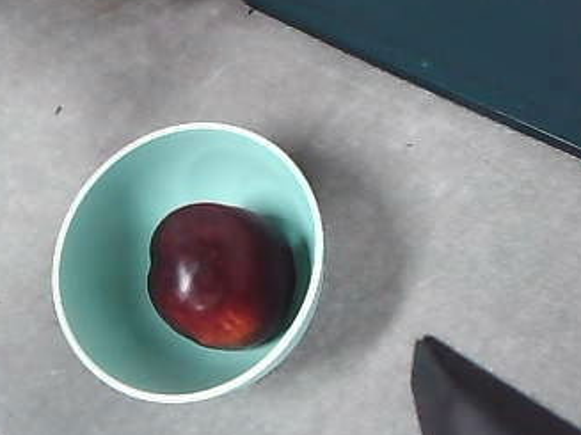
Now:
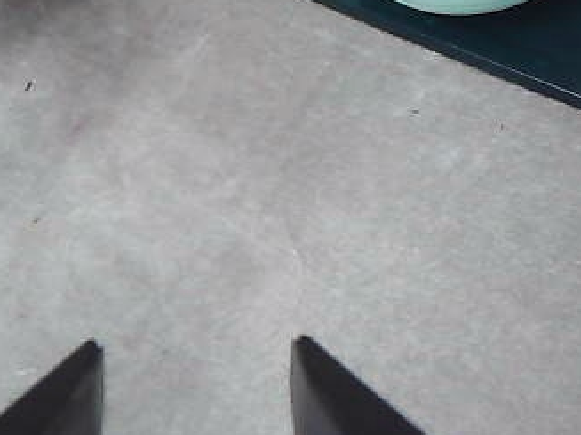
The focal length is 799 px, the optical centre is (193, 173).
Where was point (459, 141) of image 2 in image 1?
[448, 173]
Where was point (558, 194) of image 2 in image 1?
[534, 224]
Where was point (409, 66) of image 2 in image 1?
[405, 104]
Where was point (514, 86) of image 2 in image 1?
[498, 124]
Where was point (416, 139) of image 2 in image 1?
[410, 170]
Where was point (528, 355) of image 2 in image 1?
[504, 367]
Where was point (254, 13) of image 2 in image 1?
[266, 49]
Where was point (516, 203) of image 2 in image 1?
[497, 231]
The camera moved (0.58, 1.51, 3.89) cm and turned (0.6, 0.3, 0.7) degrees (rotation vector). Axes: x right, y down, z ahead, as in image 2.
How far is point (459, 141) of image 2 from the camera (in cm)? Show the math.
Match in image 1: (448, 173)
Lens distortion: small
With the camera's turn undone = (448, 173) rotated by (-0.6, -0.3, -0.7) degrees = (443, 178)
Parallax in y = 178 - 141 = 37 px
Pixels from centre = 178 - 173 = 5 px
Depth = (focal length × move down - pixels from centre × move ahead) / parallax = (799 × 1.51 - 5 × 3.89) / 37 = (1206.49 - 19.45) / 37 = 1187.04 / 37 = 32.1 cm
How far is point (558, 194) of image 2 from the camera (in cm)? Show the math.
Match in image 1: (534, 224)
Lens distortion: small
With the camera's turn undone = (534, 224) rotated by (-0.6, -0.3, -0.7) degrees = (530, 228)
Parallax in y = 228 - 194 = 34 px
Pixels from centre = 228 - 173 = 55 px
Depth = (focal length × move down - pixels from centre × move ahead) / parallax = (799 × 1.51 - 55 × 3.89) / 34 = (1206.49 - 213.95) / 34 = 992.54 / 34 = 29.2 cm
